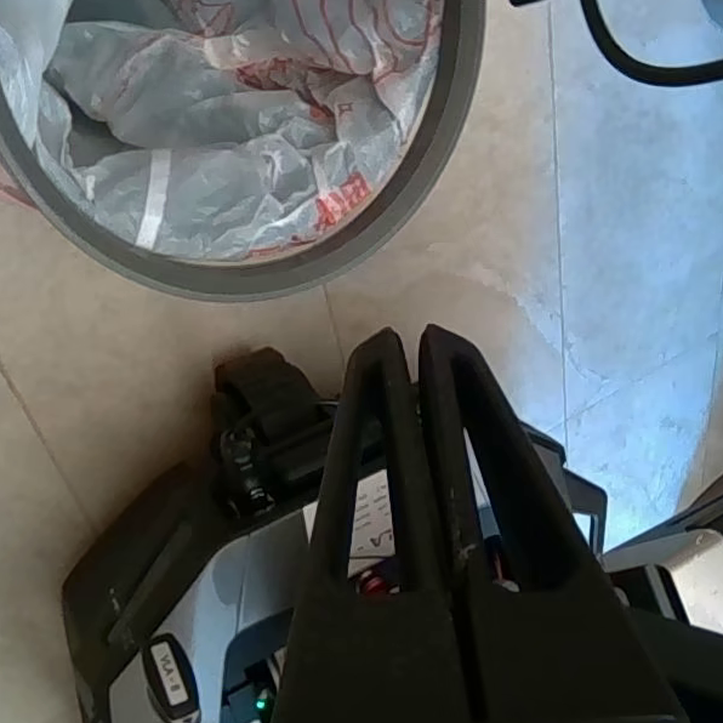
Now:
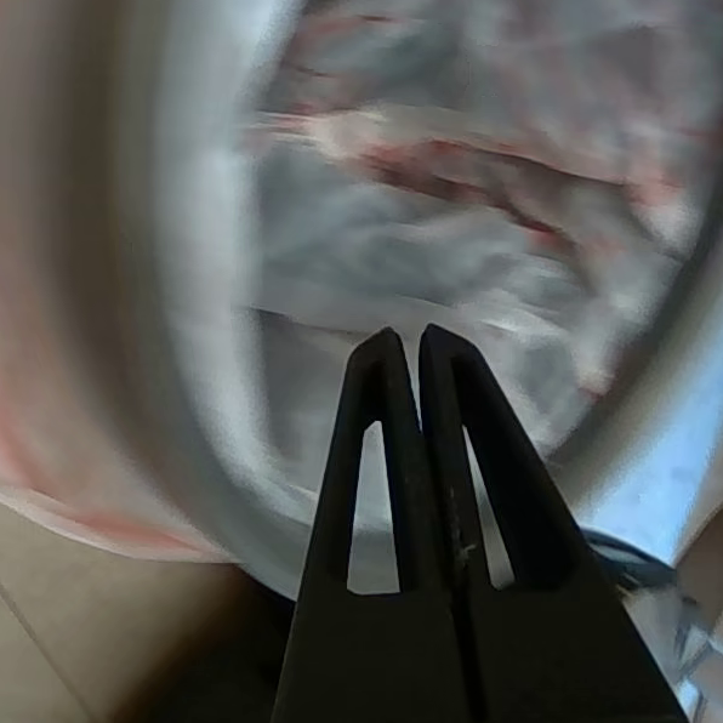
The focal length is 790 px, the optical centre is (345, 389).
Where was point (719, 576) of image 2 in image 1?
hidden
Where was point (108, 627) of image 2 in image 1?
[100, 443]
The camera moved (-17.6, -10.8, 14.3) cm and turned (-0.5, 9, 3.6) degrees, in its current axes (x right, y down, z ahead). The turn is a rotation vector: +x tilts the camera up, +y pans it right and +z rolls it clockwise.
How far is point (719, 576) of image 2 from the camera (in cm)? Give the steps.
In image 1: hidden, so can't triangulate
Estimated depth ≈ 130.3 cm
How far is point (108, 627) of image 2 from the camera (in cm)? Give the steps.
In image 1: (100, 443)
Lens distortion: small
Without the rotation = (100, 443) rotated by (0.5, -9, -3.6) degrees = (-40, 460)
Shift in y = 460 - 627 = -167 px
Pixels from centre = 460 - 389 = 71 px
Depth = (focal length × move down - pixels from centre × move ahead) / shift = (790 × (-10.8) - 71 × 14.3) / (-167) = (-8532 - 1015.3) / (-167) = -9547.3 / (-167) = 57.2 cm
